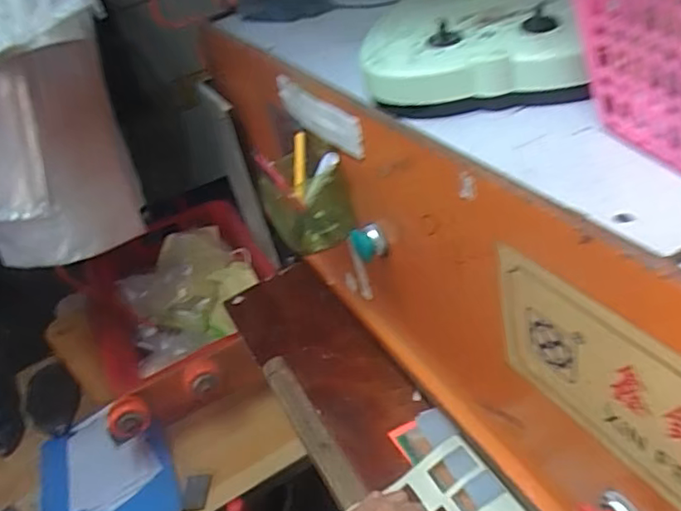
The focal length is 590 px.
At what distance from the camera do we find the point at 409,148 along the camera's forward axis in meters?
0.468

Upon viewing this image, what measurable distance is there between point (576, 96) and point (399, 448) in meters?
0.445

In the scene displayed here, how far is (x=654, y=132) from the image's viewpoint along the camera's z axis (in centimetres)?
35.8

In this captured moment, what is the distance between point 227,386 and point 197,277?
0.264 meters

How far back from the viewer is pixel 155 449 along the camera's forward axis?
104.4cm

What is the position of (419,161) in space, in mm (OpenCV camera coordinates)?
(61, -73, 459)

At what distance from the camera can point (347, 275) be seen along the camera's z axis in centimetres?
79.0

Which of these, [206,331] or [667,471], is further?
[206,331]

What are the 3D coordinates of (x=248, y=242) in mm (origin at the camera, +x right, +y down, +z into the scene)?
(-212, -30, 1357)

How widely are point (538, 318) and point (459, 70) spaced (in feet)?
0.669

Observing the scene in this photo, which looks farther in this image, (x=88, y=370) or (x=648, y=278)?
(x=88, y=370)

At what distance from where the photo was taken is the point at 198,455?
3.422 ft

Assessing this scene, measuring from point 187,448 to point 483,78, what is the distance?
86.4cm

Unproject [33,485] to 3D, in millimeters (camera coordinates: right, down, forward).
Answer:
(-556, 417, 1067)

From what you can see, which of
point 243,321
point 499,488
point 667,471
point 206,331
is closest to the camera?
point 667,471

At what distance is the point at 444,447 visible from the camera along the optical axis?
0.649 m

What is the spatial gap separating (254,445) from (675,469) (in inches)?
31.79

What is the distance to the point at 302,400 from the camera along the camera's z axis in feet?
2.549

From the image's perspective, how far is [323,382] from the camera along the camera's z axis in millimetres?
827

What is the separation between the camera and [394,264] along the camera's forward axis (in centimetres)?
63.7

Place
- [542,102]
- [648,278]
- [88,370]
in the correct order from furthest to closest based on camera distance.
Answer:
[88,370] → [542,102] → [648,278]

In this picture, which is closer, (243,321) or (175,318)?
(243,321)

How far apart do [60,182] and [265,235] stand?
16.59 inches
